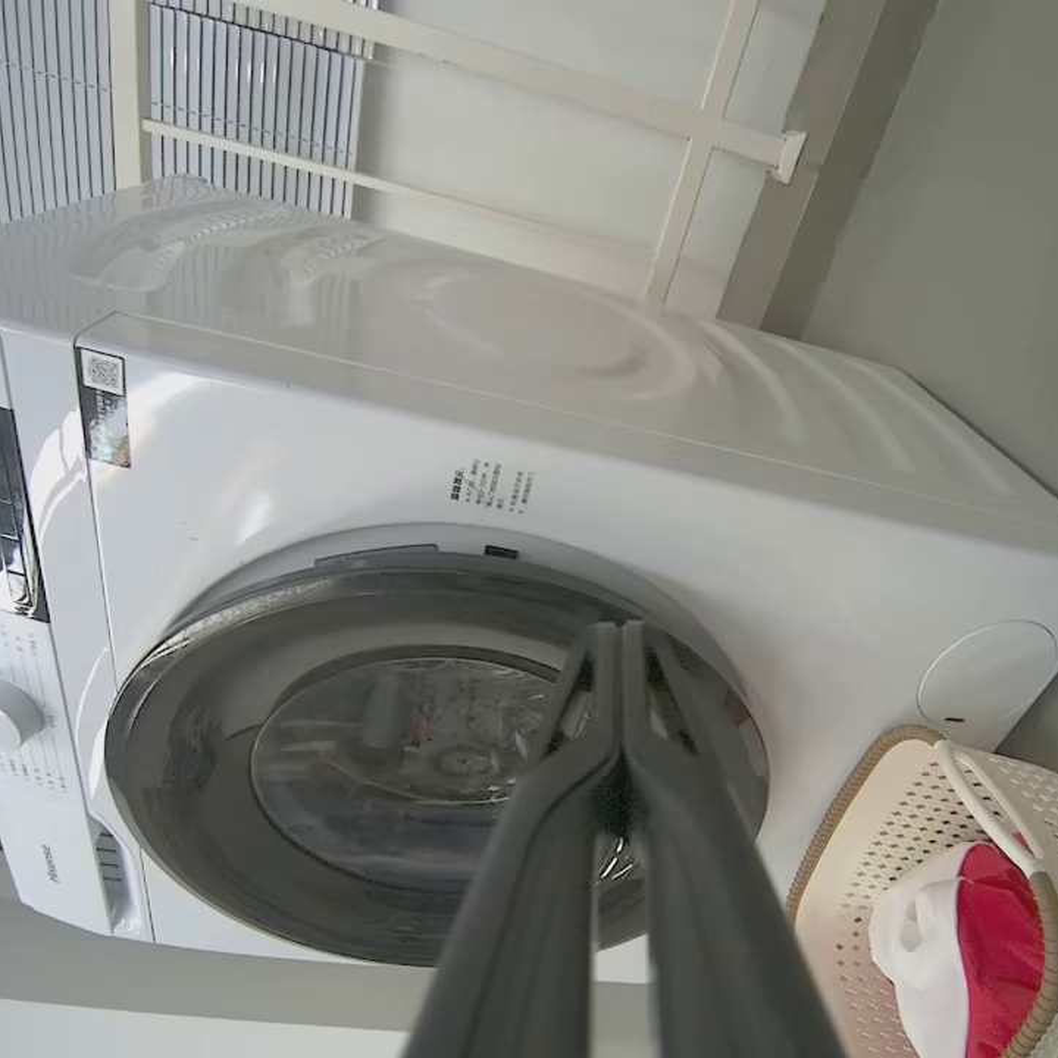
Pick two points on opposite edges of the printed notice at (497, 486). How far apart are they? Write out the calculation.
Actual size ≈ 4.9 cm
Endpoints: (453, 475), (531, 495)
Apparent size = √((531 - 453)² + (495 - 475)²) = 81 px
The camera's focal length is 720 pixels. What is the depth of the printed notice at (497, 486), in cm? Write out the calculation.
Depth = focal length · actual size / apparent size = 720 · 4.9 / 81 = 43.6 cm
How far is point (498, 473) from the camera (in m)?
0.443
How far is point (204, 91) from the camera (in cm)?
117.6
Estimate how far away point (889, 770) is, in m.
0.594
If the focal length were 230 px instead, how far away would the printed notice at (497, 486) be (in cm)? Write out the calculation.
Depth = focal length · actual size / apparent size = 230 · 4.9 / 81 = 13.9 cm
